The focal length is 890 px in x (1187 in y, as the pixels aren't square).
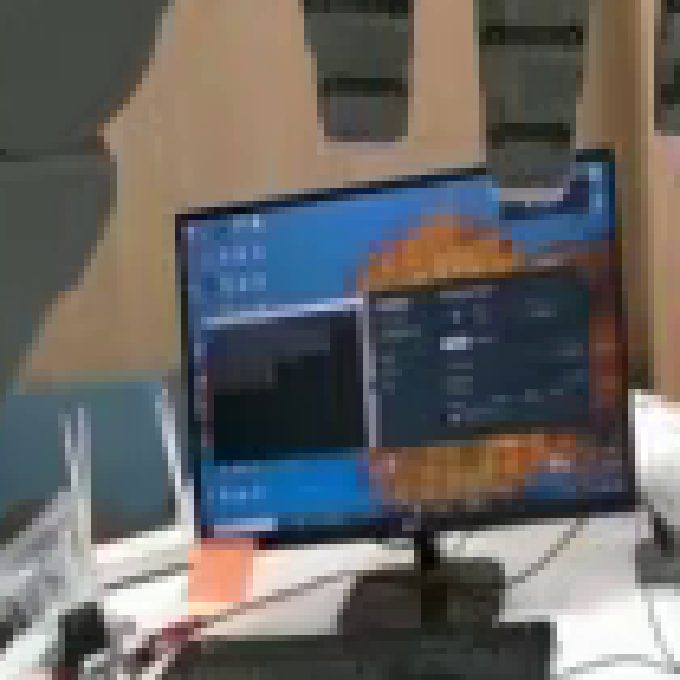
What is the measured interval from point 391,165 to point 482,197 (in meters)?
1.722

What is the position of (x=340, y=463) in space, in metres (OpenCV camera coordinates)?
(0.002, 0.115, 1.105)

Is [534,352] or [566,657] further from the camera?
[534,352]

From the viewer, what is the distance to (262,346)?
1.137 metres

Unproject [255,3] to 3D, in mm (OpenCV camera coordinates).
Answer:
(-236, -745, 2765)

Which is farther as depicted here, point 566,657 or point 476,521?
point 476,521

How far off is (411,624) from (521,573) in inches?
7.67

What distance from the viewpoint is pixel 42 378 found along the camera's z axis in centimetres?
289.8

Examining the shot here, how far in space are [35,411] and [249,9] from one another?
3.549ft

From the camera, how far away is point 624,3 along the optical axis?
2531 mm

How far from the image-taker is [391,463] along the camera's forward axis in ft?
3.564

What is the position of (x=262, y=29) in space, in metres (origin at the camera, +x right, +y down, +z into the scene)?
(-0.218, -0.690, 2.770)

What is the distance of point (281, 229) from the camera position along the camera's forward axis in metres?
1.135

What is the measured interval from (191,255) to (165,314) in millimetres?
1729

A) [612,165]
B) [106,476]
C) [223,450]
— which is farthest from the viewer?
[106,476]

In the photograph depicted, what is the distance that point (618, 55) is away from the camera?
2.609 metres

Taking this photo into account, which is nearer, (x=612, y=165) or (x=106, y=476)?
(x=612, y=165)

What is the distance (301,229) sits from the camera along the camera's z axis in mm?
1128

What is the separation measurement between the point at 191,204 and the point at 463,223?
1863 mm

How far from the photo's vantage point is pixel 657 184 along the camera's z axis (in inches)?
97.10

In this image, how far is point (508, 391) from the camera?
104.8 centimetres

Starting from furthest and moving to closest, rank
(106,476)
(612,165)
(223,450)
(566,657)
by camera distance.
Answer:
(106,476) → (223,450) → (612,165) → (566,657)

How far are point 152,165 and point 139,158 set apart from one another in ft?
0.131
